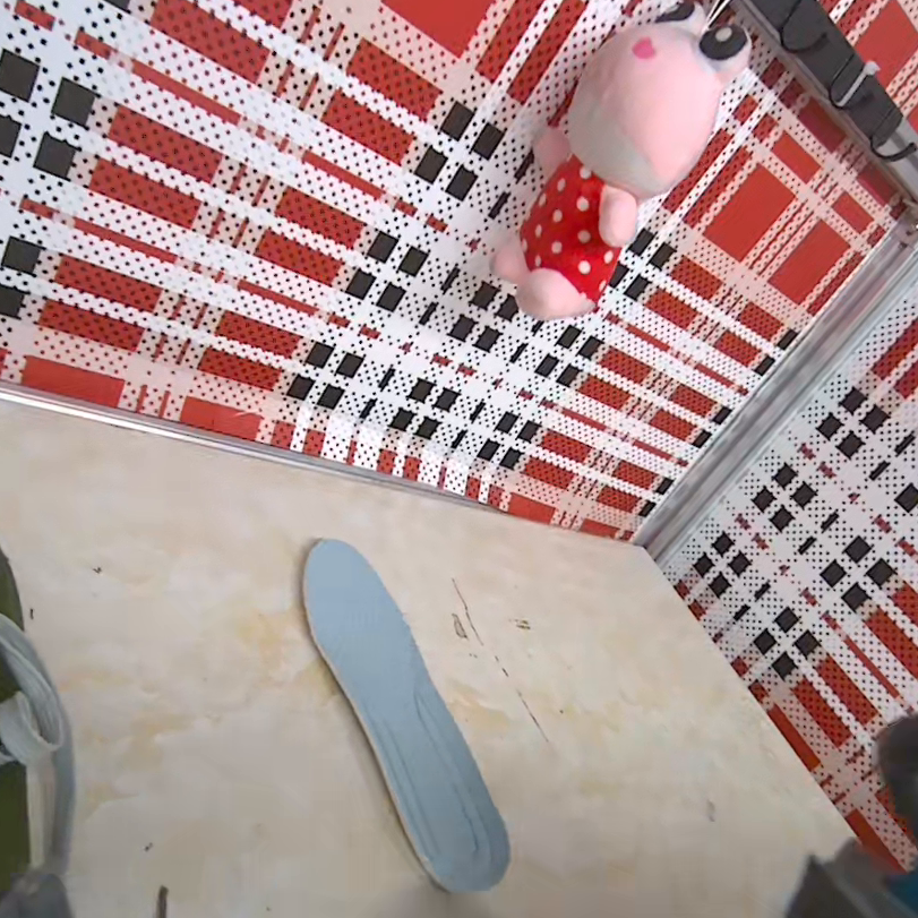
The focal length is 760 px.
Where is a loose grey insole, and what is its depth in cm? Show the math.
Location: (402, 711)
Edges: (318, 541), (483, 889)
Size in the image = sqrt((483 - 318)^2 + (889 - 541)^2) = 385 px
Real size: about 23.1 cm
Depth = focal length * real size / size in the image = 760 * 23.1 / 385 = 45.6 cm
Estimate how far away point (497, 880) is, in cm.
40.9
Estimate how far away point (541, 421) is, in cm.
77.5
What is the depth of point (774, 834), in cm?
60.6
